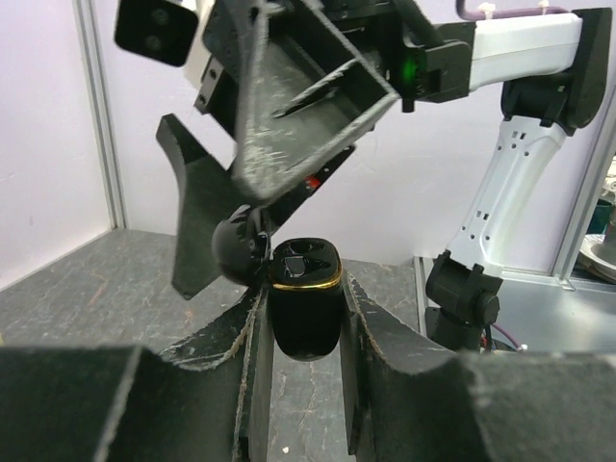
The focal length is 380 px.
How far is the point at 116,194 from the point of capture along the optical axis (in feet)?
2.988

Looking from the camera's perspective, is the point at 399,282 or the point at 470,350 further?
the point at 399,282

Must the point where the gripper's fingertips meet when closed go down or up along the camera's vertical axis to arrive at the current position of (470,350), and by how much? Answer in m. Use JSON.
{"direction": "down", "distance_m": 0.141}

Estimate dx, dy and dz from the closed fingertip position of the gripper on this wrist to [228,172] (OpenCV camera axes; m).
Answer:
(-0.051, -0.056, 0.085)

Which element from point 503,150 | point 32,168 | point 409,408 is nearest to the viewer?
point 409,408

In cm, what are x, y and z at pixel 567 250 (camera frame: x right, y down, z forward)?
(50.8, 3.6, 74.8)

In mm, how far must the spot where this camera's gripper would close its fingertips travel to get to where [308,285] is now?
34

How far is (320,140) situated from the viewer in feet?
0.472

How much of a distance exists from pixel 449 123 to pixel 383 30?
504 millimetres

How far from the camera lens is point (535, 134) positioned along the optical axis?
16.68 inches

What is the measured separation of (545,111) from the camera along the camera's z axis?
0.414 meters

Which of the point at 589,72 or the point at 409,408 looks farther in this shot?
the point at 589,72

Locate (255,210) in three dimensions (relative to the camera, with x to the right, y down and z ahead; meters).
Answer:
(-0.021, -0.008, 0.134)

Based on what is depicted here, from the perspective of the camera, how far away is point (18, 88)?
66.3cm

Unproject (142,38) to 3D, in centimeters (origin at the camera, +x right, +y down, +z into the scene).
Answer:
(-9.8, -11.2, 21.5)

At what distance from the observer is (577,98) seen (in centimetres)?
39.2

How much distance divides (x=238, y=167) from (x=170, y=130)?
0.130 m

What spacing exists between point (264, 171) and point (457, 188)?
712 millimetres

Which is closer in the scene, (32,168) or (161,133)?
(161,133)

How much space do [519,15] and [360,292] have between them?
380 mm

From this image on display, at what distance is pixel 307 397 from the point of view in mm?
465

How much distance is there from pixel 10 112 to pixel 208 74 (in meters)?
0.650

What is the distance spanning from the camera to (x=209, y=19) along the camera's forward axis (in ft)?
0.635

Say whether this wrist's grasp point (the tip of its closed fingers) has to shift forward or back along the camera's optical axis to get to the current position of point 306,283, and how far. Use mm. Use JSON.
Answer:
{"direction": "back", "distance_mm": 33}

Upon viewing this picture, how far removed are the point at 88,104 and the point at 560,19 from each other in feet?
2.833

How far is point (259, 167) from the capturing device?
12.3 cm

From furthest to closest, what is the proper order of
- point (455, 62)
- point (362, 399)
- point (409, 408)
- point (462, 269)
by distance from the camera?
point (462, 269) > point (455, 62) > point (362, 399) > point (409, 408)
